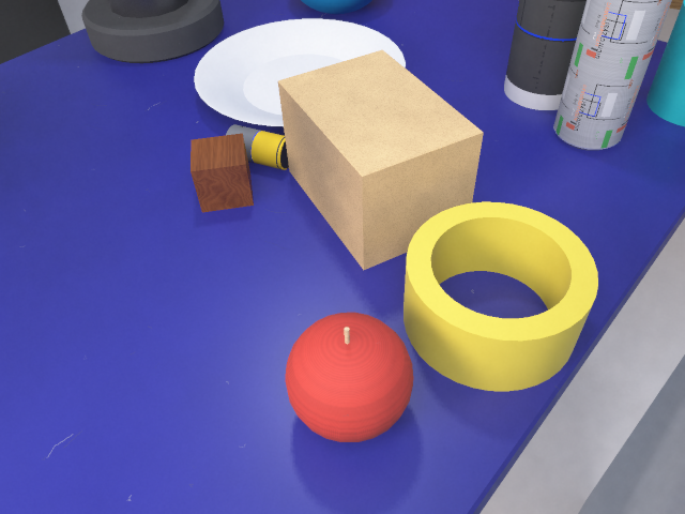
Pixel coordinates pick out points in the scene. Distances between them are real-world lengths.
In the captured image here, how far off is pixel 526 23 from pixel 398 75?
0.142 meters

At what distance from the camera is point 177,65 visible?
0.590 meters

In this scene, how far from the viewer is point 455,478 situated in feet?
0.964

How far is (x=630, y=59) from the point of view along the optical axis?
0.409 metres

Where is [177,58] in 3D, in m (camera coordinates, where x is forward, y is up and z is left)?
(0.600, 0.202, 0.168)

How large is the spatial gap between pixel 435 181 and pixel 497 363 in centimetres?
12.1

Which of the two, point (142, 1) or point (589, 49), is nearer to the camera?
point (589, 49)

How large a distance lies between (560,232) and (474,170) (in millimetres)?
69

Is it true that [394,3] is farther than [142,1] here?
Yes

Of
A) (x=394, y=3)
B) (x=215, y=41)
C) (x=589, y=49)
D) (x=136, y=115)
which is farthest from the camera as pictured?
(x=394, y=3)

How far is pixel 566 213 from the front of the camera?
0.422 m

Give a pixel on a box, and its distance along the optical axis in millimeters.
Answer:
[377,152], 347 millimeters

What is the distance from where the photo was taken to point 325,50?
587 millimetres

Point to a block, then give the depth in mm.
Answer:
(221,172), 414 mm

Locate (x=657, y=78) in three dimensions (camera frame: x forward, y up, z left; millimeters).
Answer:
(494, 149, -264)

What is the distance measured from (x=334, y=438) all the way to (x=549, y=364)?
123mm

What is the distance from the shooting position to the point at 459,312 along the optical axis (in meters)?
0.305

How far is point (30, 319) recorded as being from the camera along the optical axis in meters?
0.374

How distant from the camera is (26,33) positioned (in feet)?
7.773

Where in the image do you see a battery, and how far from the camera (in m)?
(263,147), 0.453 m
